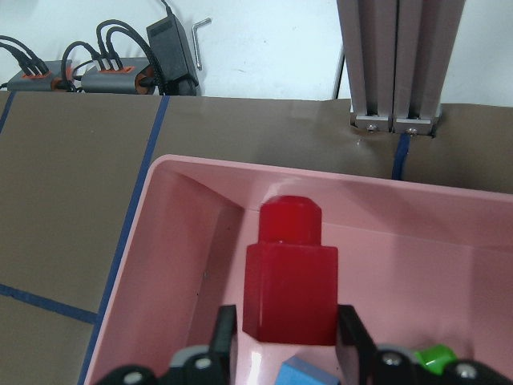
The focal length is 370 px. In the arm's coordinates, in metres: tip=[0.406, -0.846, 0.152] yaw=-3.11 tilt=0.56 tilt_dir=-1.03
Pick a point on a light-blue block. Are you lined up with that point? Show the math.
Light-blue block: pixel (296, 372)
Spot straight below the gripper: (285, 326)
Error right in the image ≈ -0.020 m (measured in the arm's xy plane; from this camera angle, the point appears right of the landing spot)
Error up in the image ≈ -0.026 m
Image right, in the arm's axes = (cos(yaw), sin(yaw)) = (cos(-3.11), sin(-3.11)) = (-1.000, -0.032)
Image up, in the arm's axes = (-sin(yaw), cos(yaw)) = (0.032, -1.000)
Move = error right × image right + error up × image up = -0.020 × (-1.000, -0.032) + (-0.026) × (0.032, -1.000) = (0.019, 0.027) m
New position = tip + move = (0.406, -0.846) + (0.019, 0.027) = (0.425, -0.819) m
Length of the move = √(0.019² + 0.027²) = 0.033 m
Lined up (within 0.02 m)? 0.033 ≥ 0.02, so no
